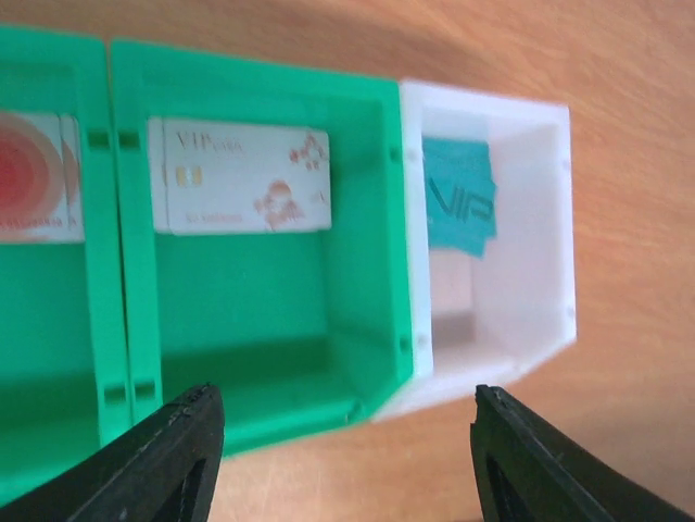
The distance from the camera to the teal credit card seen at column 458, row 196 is 276 mm.
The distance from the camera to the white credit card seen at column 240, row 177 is 217 mm.
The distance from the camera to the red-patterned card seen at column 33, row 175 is 186 mm.
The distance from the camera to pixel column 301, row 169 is 230 mm.
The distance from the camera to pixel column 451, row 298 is 310 mm.
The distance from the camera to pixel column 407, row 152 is 201 mm.
